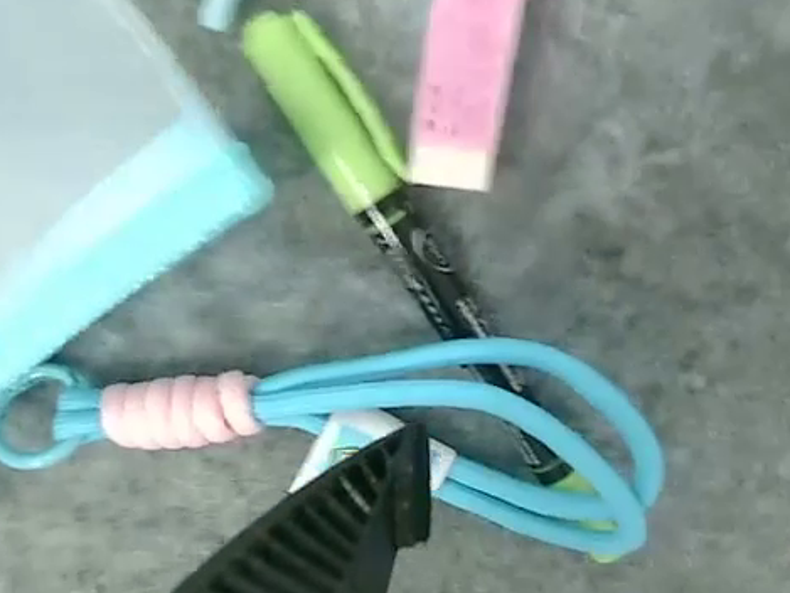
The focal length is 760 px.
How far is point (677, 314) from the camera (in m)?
0.166
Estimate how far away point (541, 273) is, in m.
0.162
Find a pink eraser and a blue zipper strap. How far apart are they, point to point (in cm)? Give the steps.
Pink eraser: pixel (470, 51), depth ≈ 13.8 cm
Blue zipper strap: pixel (470, 395), depth ≈ 14.9 cm
Offset across the image ≈ 6.3 cm
Depth offset = 14.9 - 13.8 = 1.1 cm
Total distance = √(offset across the image² + depth offset²) = √(6.3² + 1.1²) = 6.4 cm
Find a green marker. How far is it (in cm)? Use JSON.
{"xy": [351, 145], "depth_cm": 14.5}
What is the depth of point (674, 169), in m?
0.158
